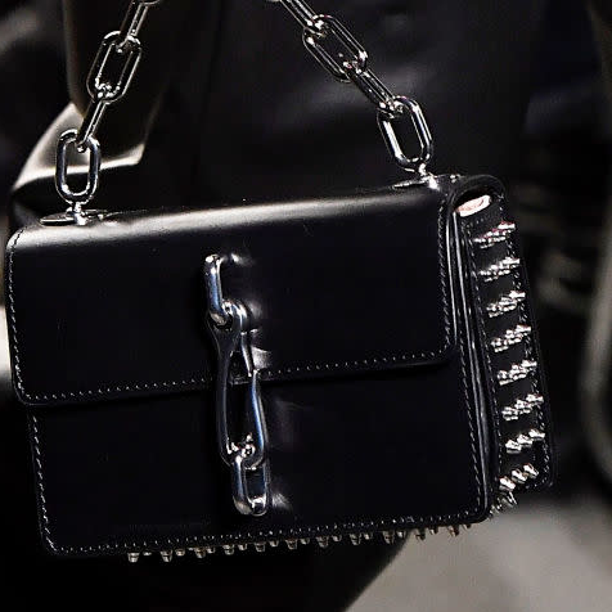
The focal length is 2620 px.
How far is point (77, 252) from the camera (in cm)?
104.0
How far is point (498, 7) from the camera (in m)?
1.09
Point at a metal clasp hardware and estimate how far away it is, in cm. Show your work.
Pixel: (230, 379)
Endpoints: (215, 253), (257, 514)
Span in pixels = sqrt((257 - 215)^2 + (514 - 253)^2) = 264 px
Physical span ≈ 10.3 cm
Depth = focal length * physical span / span in pixels = 2620 * 10.3 / 264 = 102.2 cm
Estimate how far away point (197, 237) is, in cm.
102.8
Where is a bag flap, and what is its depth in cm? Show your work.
Pixel: (274, 270)
Endpoints: (9, 318), (448, 266)
Span in pixels = sqrt((448 - 9)^2 + (318 - 266)^2) = 442 px
Physical span ≈ 17.3 cm
Depth = focal length * physical span / span in pixels = 2620 * 17.3 / 442 = 102.5 cm
